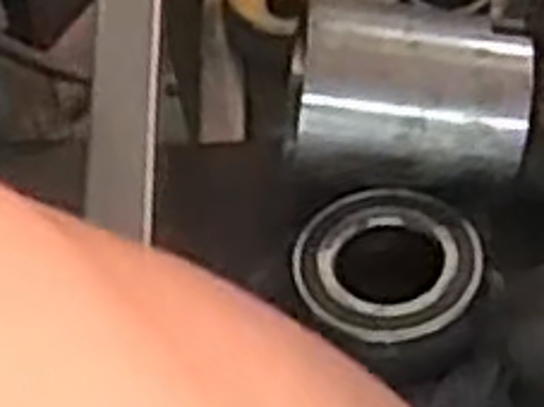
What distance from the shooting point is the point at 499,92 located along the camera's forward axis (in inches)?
24.81

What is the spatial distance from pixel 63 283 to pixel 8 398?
2.5 cm

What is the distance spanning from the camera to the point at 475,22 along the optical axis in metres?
0.641

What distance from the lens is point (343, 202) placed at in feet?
2.108

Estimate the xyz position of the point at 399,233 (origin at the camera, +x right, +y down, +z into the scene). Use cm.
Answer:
(5.6, 1.3, 63.2)

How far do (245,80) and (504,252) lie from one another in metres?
0.162

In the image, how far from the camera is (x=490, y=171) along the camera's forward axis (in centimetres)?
64.0

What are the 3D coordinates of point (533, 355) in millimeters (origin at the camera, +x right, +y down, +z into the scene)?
(111, 64, 605)

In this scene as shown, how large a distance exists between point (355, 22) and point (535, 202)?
0.442ft

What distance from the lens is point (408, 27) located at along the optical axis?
634 mm

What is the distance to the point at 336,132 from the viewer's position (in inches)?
24.82

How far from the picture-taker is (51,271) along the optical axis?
0.242 meters

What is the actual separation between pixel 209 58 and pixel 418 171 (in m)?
0.162

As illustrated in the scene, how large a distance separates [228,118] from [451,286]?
0.194 metres

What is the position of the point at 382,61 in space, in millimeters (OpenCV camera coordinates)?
(48, -62, 630)

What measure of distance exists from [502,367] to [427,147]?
0.335 feet

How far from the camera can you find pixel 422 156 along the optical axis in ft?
2.085

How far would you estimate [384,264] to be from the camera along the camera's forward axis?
2.051 ft
